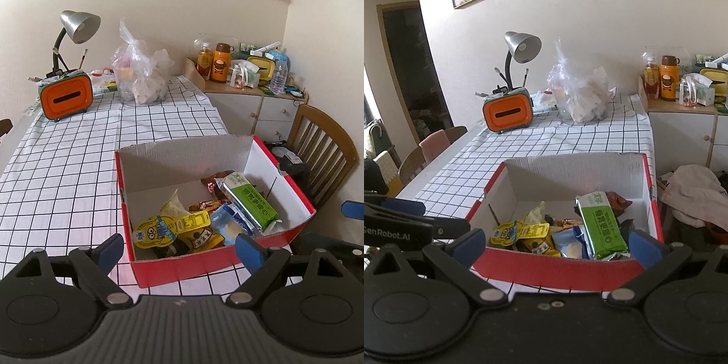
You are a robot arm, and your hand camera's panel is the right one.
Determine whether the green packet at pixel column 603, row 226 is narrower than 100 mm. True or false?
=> True
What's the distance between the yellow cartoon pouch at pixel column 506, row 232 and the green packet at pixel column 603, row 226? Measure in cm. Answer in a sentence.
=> The direct distance between the yellow cartoon pouch at pixel column 506, row 232 and the green packet at pixel column 603, row 226 works out to 16.7 cm.
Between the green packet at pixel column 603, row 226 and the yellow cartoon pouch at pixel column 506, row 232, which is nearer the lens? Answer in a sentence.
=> Of the yellow cartoon pouch at pixel column 506, row 232 and the green packet at pixel column 603, row 226, nearest the camera position is the green packet.
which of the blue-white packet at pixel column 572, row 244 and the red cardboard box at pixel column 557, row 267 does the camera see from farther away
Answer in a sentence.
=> Between the red cardboard box at pixel column 557, row 267 and the blue-white packet at pixel column 572, row 244, the one that lies farther from the camera is the blue-white packet.
